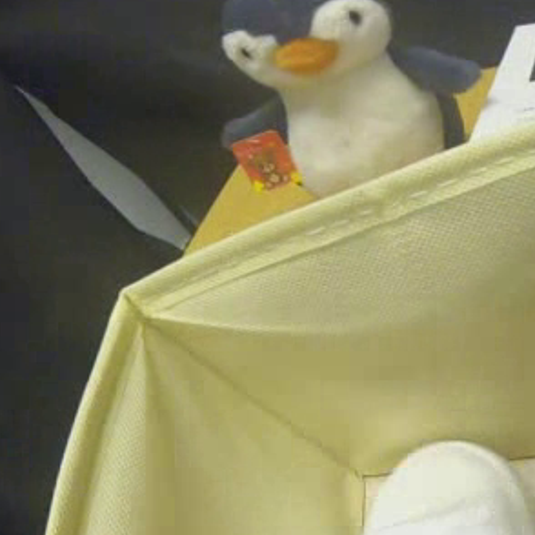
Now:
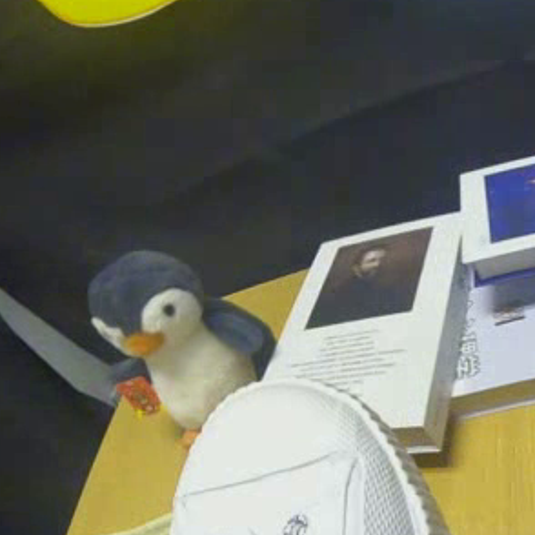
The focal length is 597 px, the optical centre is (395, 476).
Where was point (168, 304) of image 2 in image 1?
[353, 10]
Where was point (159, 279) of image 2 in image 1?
out of view
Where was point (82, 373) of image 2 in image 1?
[151, 220]
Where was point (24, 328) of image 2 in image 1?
[85, 165]
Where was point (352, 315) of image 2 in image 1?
out of view
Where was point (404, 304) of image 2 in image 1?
out of view
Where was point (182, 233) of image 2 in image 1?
hidden
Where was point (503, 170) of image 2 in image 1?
out of view
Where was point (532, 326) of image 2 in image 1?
out of view
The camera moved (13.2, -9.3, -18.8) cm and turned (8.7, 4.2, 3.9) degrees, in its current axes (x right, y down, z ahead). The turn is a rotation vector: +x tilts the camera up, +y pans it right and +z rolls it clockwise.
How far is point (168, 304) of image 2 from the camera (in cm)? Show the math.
Same point in image 1: (353, 10)
Lens distortion: too large to triangulate
Depth by eye ~ 46.5 cm
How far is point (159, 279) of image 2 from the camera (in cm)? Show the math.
Same point in image 1: out of view, so can't triangulate
Depth by eye ~ 45.9 cm
